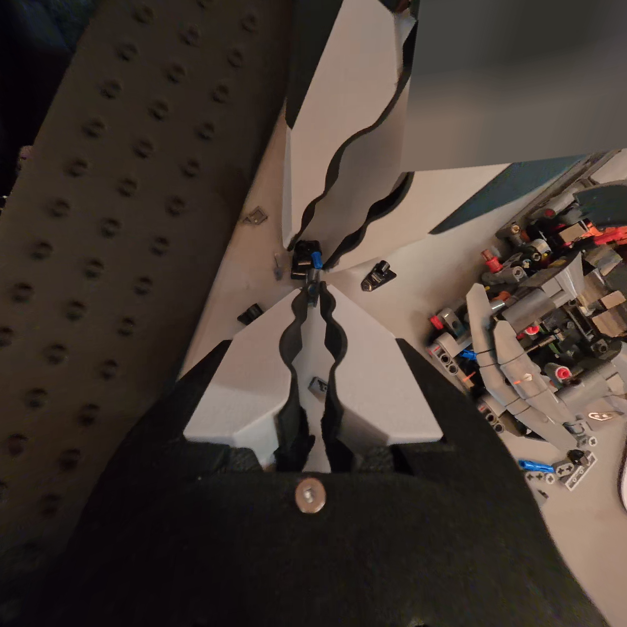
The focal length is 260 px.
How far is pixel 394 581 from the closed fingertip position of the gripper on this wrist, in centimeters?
12.6

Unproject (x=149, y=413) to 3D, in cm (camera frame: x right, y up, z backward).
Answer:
(-4.2, -2.6, -6.8)

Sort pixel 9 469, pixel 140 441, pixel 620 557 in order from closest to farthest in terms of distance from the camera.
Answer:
pixel 140 441 < pixel 9 469 < pixel 620 557

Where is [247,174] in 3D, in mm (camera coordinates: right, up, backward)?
(-39, 81, -152)

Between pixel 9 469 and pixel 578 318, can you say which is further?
pixel 578 318

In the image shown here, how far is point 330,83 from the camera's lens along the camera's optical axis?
0.278ft

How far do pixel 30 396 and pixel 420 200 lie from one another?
19.2 centimetres

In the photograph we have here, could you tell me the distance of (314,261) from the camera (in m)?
0.148

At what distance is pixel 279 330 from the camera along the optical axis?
98mm

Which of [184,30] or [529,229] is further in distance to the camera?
[529,229]

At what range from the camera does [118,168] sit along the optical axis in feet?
0.428

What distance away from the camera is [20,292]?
0.122m

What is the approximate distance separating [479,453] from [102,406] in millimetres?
156

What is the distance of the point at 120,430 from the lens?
12.9 centimetres

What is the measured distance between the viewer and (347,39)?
0.076 m

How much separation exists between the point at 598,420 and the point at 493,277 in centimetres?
10.0

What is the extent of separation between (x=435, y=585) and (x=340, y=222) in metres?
0.165

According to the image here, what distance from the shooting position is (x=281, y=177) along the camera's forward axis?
165 mm

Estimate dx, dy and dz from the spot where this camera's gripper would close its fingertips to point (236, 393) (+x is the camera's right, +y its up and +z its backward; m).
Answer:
(-0.022, -0.037, 0.079)

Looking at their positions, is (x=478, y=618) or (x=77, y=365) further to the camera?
(x=77, y=365)

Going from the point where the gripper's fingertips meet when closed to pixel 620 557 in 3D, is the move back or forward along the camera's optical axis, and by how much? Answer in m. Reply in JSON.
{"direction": "forward", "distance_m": 0.046}

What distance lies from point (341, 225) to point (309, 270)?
43 millimetres

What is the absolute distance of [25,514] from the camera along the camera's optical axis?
0.392 feet

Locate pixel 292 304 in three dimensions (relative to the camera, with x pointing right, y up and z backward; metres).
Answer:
(-0.009, 0.004, -0.114)

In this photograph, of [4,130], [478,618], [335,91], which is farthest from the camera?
[4,130]

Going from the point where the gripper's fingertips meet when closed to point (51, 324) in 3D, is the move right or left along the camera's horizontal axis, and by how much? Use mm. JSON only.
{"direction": "left", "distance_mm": 124}

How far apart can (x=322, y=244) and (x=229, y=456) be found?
13.4cm
